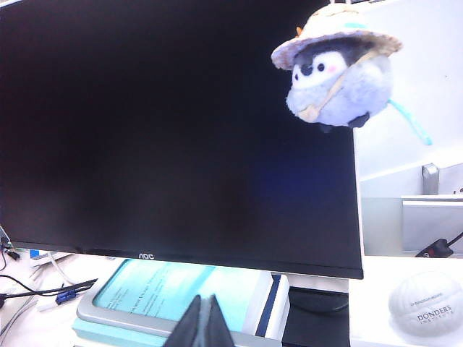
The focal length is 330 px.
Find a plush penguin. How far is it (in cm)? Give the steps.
Pixel: (336, 58)
Opposite edges: (292, 112), (378, 33)
Apparent span = sqrt((378 - 292)^2 + (112 - 33)^2) = 117 px
True span: about 6.6 cm
Distance from the camera = focal length * true span / apparent span = 330 * 6.6 / 117 = 18.6 cm
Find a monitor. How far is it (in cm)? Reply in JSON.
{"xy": [153, 142], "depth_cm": 32.5}
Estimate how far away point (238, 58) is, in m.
0.26
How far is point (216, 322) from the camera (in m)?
0.08
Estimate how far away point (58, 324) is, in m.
0.62
